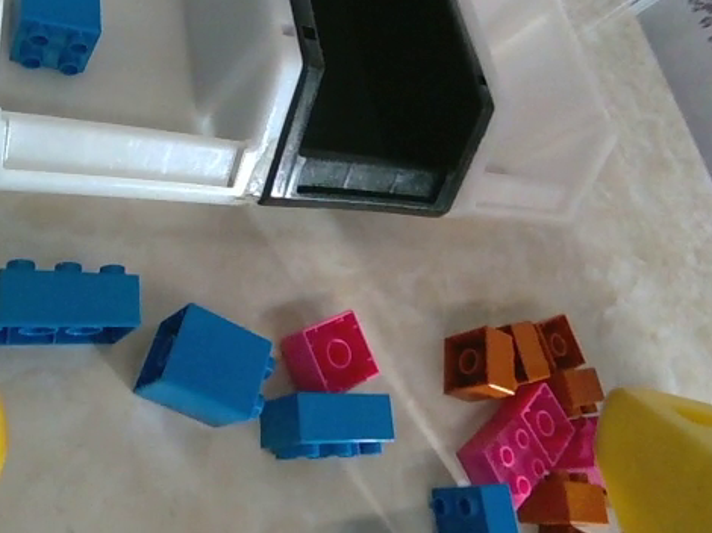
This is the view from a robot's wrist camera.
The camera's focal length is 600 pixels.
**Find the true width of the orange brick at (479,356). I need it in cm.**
~3.6 cm

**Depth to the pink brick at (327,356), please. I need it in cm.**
~26.2 cm

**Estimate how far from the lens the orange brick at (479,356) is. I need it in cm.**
~31.0 cm

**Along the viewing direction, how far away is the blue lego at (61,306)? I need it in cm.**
~20.1 cm

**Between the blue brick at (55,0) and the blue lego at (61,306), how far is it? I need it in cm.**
~12.9 cm

